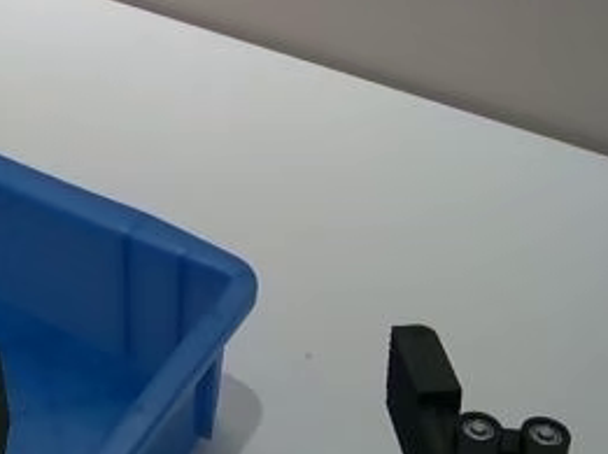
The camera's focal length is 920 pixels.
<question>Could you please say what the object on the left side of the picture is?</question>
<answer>It is an open blue plastic bin.</answer>
<question>Check: the spot at column 222, row 408 nearer than 8 inches to camera? (yes/no)</question>
<answer>no</answer>
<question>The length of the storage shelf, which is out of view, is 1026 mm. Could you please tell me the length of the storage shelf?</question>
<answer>1026 mm.</answer>
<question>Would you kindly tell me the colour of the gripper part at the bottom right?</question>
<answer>The gripper part is black.</answer>
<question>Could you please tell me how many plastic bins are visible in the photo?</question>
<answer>There is one plastic bin visible.</answer>
